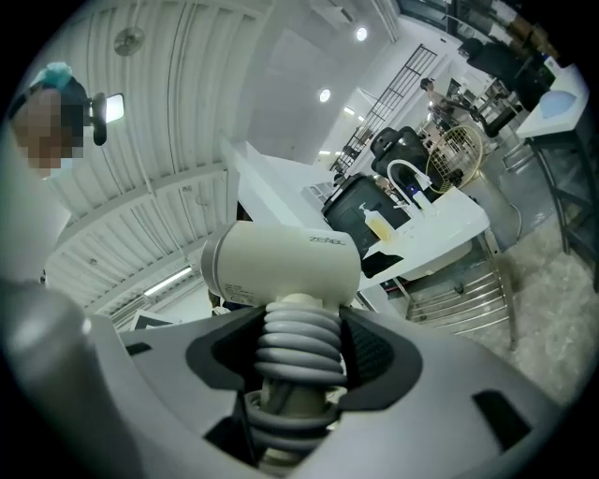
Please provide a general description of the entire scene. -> The photo is a tilted, wide-angle view of a large indoor space with a white ribbed ceiling. Pale robotic equipment with a cream cylinder and a ribbed grey section fills the foreground, while a white sink with a curved tap and a bottle stands beyond it. Dark containers, tables and people are visible around the room, and one person's face is pixelated.
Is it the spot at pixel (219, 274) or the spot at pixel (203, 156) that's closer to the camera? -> The spot at pixel (219, 274).
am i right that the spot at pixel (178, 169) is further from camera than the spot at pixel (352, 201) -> Yes.
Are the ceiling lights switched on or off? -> Switched on
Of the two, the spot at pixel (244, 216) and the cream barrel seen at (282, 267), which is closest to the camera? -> The cream barrel seen at (282, 267).
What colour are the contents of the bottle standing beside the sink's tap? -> The contents of the bottle are yellow.
